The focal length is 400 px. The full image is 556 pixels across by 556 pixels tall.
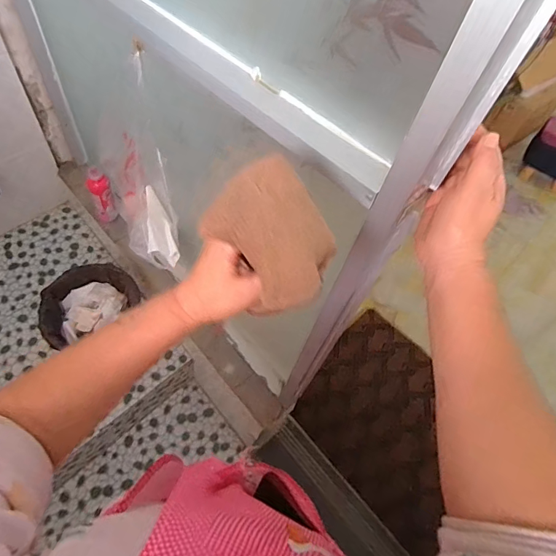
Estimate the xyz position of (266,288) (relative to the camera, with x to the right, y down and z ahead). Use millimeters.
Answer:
(-10, 6, 291)

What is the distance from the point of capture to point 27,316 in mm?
1221

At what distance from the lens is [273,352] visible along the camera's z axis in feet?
3.53

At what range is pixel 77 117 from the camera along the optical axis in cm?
117.9

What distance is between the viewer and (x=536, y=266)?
2.12 metres

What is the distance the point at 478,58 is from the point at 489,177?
0.12m

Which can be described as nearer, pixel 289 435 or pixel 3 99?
pixel 3 99

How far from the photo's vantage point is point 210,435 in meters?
1.35

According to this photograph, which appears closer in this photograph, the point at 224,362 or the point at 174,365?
the point at 224,362

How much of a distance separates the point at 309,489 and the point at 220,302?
109.0 cm

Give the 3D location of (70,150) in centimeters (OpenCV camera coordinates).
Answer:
(-71.6, -43.9, 126.7)

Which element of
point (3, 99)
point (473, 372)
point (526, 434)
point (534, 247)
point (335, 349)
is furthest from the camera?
point (534, 247)

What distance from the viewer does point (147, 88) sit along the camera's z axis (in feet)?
2.11

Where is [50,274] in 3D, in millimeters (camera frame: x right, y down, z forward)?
(-773, -11, 1287)

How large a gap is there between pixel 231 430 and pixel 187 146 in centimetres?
102.1

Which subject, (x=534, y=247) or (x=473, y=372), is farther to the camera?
(x=534, y=247)

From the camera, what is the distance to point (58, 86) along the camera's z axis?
1055 millimetres

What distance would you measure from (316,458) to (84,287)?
0.87m

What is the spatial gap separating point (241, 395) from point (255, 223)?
2.812 feet

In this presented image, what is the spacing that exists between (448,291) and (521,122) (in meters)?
2.43

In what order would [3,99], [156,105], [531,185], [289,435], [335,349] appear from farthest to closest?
1. [531,185]
2. [335,349]
3. [289,435]
4. [3,99]
5. [156,105]

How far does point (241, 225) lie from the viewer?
0.30 metres

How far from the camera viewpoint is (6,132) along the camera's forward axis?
1077mm
